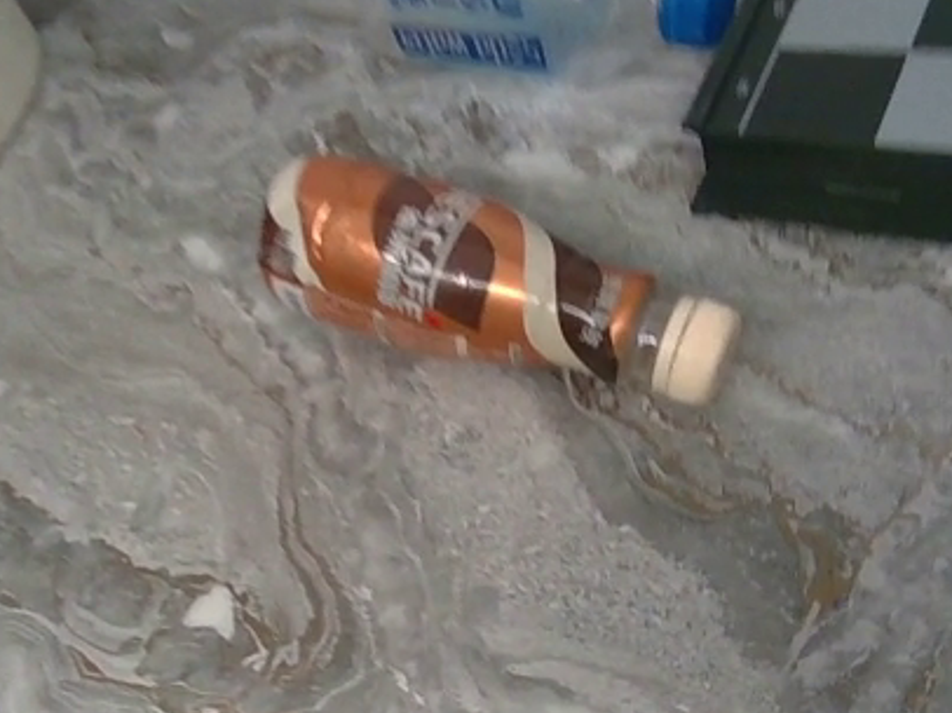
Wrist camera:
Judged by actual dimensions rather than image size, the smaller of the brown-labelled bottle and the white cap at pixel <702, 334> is the white cap.
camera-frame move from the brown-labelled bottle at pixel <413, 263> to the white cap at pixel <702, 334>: 9 cm right, 3 cm down and 2 cm back
